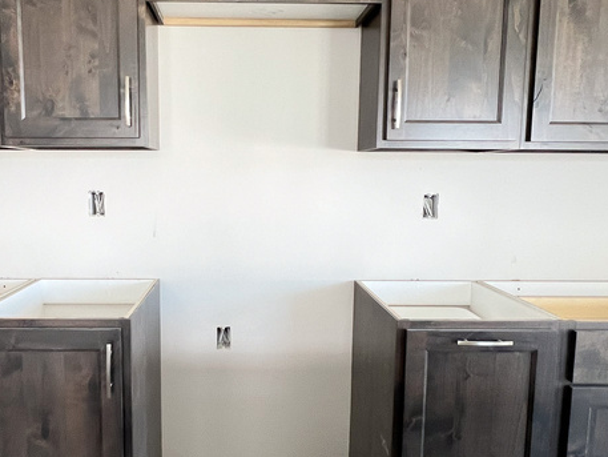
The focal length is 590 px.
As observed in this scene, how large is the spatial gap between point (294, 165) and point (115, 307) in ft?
3.09

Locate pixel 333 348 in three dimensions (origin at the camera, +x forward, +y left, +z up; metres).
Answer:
(2.58, -0.11, -0.52)

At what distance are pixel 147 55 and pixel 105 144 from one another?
1.19ft

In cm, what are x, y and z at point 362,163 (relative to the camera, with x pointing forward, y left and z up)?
(249, -23, 27)

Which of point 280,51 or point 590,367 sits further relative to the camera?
point 280,51

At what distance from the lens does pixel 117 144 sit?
6.54 ft

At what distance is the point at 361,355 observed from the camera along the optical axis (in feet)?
7.96

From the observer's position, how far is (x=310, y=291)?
253 centimetres

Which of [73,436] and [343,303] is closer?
[73,436]

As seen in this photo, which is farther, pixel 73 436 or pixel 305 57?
pixel 305 57

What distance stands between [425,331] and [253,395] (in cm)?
97

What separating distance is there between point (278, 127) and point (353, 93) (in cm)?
33

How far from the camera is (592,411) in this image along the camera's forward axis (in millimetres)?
2005

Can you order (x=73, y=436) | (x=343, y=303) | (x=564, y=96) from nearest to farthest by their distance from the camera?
(x=73, y=436), (x=564, y=96), (x=343, y=303)

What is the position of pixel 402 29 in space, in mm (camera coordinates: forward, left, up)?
(2043, -317, 666)

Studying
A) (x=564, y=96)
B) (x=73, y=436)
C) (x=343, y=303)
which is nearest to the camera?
(x=73, y=436)

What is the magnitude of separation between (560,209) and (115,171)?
6.14ft

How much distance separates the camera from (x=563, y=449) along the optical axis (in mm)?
2009

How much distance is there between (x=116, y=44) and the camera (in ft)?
6.35

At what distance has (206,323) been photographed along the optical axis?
250 cm

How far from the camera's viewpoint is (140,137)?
2.00 m

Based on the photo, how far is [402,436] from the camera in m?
1.94

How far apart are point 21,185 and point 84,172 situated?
0.27 meters
